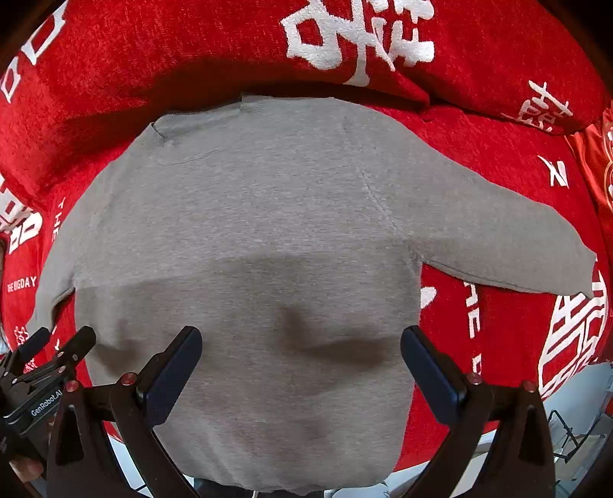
> Any idea how far the surface at (478, 177) is from the surface at (206, 69)? No need to be exact.
~13in
> From this vantage point, how far off is the surface at (478, 177)? No need to be exact.
Its depth is about 8in.
> How far from the camera would you say the surface at (206, 69) is? No need to be exact.
I'd estimate 7in.
